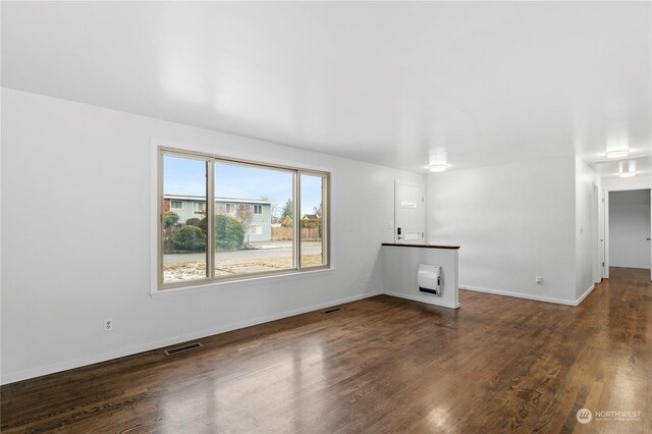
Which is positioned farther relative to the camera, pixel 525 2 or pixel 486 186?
pixel 486 186

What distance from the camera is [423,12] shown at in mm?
1726

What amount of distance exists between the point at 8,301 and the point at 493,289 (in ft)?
22.5

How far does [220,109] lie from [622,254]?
11857 millimetres

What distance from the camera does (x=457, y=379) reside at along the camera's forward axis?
276 cm

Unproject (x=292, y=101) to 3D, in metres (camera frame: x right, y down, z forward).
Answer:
(-0.31, -1.09, 2.99)

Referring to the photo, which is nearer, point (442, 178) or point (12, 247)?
point (12, 247)

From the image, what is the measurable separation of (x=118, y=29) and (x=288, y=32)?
3.34 feet

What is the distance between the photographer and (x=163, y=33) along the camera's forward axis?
1933mm

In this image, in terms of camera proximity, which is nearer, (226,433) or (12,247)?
(226,433)

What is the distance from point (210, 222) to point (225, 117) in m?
1.29

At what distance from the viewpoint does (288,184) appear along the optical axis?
4.89 metres

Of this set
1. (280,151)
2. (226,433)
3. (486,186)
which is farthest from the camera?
(486,186)

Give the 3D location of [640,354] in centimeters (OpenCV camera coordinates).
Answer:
(321, 140, 323)

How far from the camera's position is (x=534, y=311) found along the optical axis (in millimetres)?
4840

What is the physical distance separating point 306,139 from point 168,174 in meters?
1.77

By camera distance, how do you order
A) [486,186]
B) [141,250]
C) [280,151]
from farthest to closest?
[486,186], [280,151], [141,250]

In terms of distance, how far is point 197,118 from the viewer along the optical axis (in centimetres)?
346

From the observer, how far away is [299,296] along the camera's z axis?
4.77 metres

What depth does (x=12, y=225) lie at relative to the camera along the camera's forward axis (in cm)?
270

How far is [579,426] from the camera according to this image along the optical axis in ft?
6.91

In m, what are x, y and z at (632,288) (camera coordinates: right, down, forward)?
(6.22, 1.46, 6.42)

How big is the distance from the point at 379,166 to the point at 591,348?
408cm
